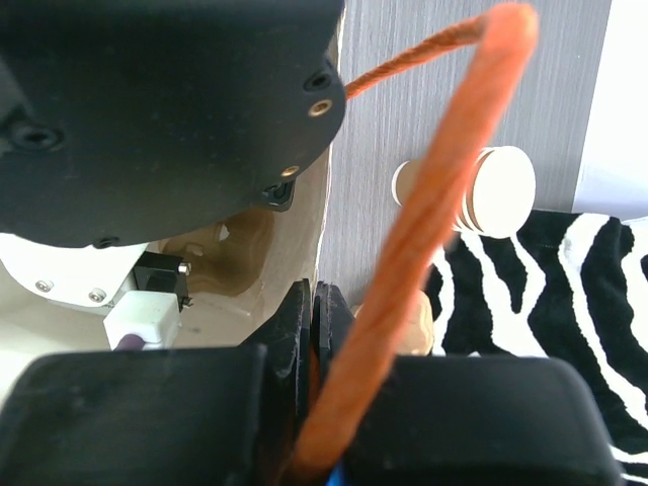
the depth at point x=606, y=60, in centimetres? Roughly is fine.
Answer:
64 cm
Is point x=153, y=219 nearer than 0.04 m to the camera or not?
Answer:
nope
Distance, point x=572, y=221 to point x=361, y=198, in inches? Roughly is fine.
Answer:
10 in
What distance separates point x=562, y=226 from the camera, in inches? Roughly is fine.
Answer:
19 in
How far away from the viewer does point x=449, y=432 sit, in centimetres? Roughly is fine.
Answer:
3 cm
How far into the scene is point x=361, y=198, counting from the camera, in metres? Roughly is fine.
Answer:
0.48 m
